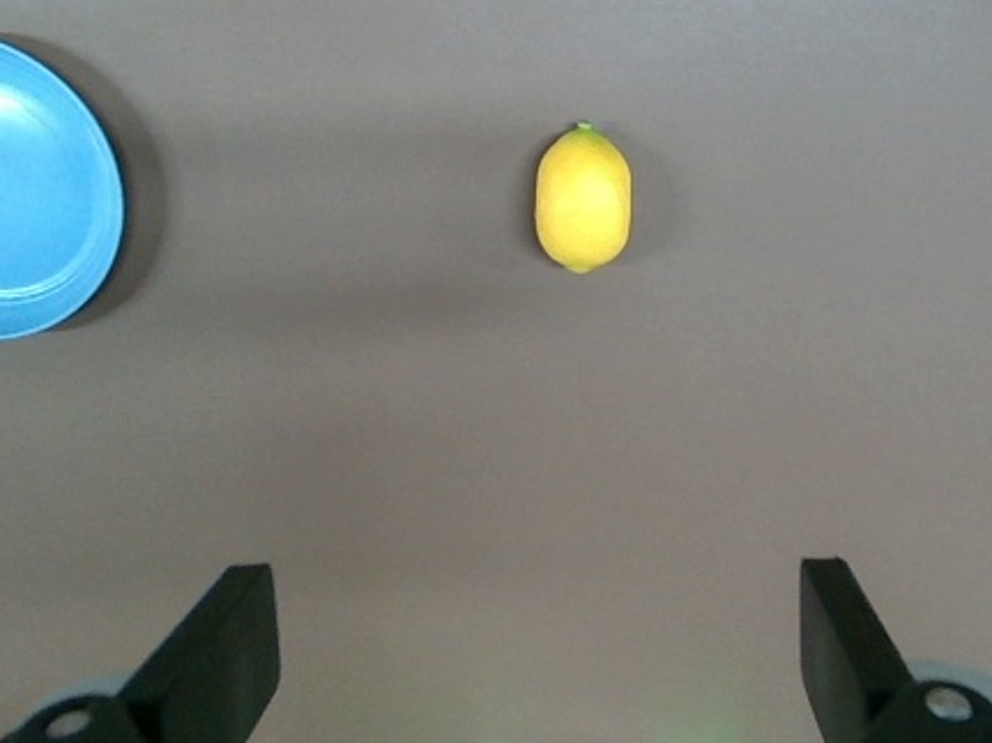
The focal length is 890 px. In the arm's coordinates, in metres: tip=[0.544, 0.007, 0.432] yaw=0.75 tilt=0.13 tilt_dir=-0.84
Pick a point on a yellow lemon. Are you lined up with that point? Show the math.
Yellow lemon: at (581, 171)
Where the gripper would land: (575, 199)
Gap right in the picture ≈ 0.004 m
Gap up in the picture ≈ 0.016 m
Picture right, in the arm's axes = (cos(yaw), sin(yaw)) = (cos(0.75), sin(0.75)) = (0.732, 0.682)
Picture up, in the arm's axes = (-sin(yaw), cos(yaw)) = (-0.682, 0.732)
Move = gap right × picture right + gap up × picture up = 0.004 × (0.732, 0.682) + 0.016 × (-0.682, 0.732) = (-0.008, 0.014) m
Goal = tip + move = (0.544, 0.007) + (-0.008, 0.014) = (0.536, 0.021) m
Length of the move = √((-0.008)² + 0.014²) = 0.016 m
Lined up (within 0.02 m)? 0.016 < 0.02, so yes
